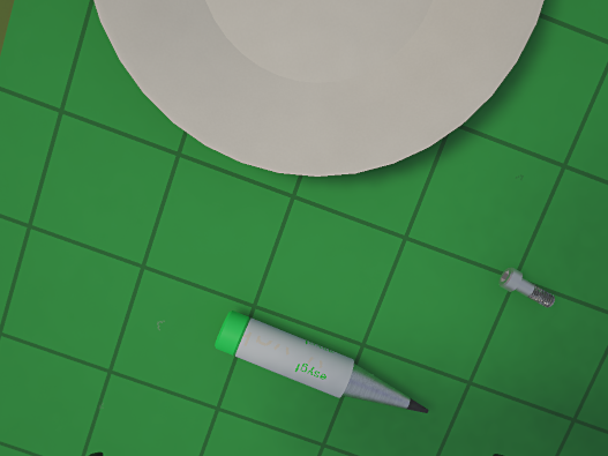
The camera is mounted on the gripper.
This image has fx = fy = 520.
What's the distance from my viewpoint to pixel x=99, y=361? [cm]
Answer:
22.9 centimetres.
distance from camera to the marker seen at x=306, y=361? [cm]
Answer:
20.8 centimetres.
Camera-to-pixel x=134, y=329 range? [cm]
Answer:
22.6 centimetres.
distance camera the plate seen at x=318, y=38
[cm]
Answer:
20.5 centimetres.
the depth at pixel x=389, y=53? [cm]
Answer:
20.4 centimetres.
